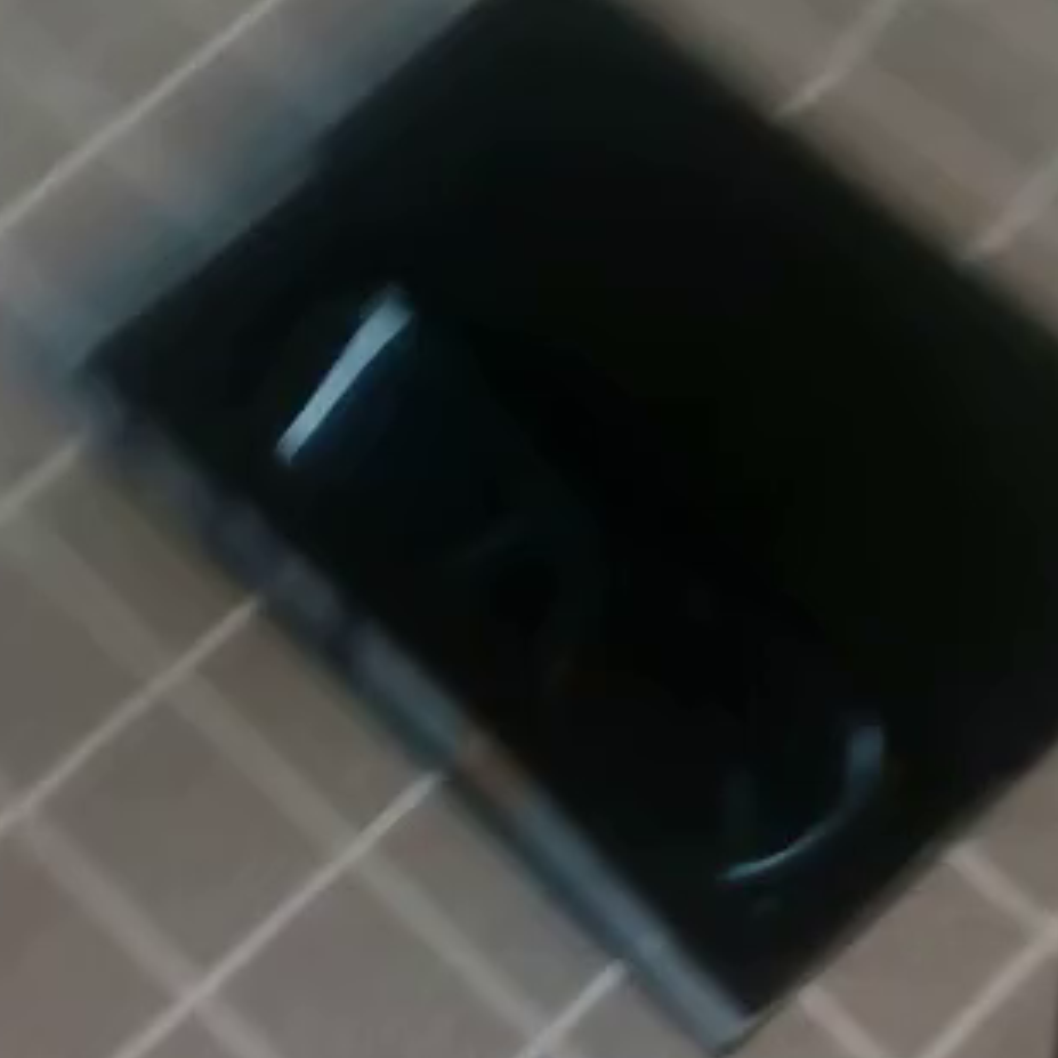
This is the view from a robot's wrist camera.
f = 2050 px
**What's the case's width (cm)?**
~13.1 cm

**depth from camera for the case
[cm]**
~35.9 cm

